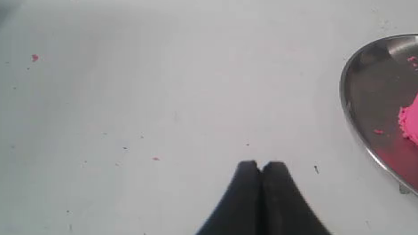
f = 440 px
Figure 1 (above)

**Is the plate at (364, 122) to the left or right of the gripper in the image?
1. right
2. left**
1

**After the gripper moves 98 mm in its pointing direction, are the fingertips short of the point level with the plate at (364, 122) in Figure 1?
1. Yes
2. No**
1

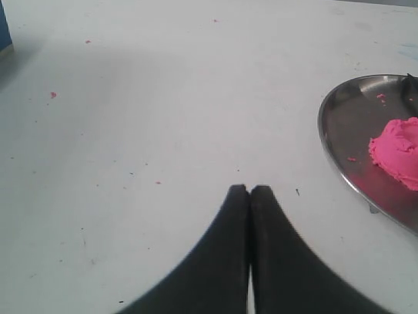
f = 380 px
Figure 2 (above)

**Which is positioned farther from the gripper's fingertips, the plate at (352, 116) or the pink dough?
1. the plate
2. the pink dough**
1

